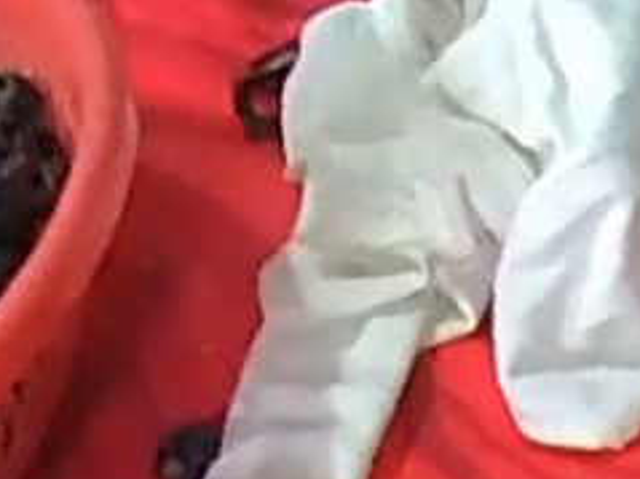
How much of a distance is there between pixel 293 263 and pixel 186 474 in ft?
0.199

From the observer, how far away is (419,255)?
0.411 meters

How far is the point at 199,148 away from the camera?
0.476m

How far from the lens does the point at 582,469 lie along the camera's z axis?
14.76 inches

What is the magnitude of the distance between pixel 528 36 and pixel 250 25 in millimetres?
155

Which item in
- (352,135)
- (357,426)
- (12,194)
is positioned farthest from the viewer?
(352,135)

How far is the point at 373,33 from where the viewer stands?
464 millimetres

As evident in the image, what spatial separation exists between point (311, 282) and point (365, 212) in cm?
2.2

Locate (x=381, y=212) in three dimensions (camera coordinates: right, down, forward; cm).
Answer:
(1.5, -0.7, 41.3)

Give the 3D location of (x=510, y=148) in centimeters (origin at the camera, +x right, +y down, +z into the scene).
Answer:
(4.7, -2.3, 40.8)

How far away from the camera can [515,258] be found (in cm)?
38.1

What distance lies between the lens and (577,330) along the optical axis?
386 mm

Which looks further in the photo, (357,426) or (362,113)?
(362,113)

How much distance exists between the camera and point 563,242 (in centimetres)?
37.5

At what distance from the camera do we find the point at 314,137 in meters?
0.453

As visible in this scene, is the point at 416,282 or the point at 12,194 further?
the point at 416,282

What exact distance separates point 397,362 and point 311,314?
0.024 m

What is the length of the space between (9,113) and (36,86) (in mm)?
13

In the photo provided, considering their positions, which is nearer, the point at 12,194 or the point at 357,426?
the point at 12,194

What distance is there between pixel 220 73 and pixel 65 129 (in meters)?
0.117

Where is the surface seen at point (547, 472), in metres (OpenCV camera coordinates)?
(0.052, 0.054, 0.376)

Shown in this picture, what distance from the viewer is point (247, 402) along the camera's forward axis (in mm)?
400

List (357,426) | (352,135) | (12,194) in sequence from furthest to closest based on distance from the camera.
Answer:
(352,135)
(357,426)
(12,194)
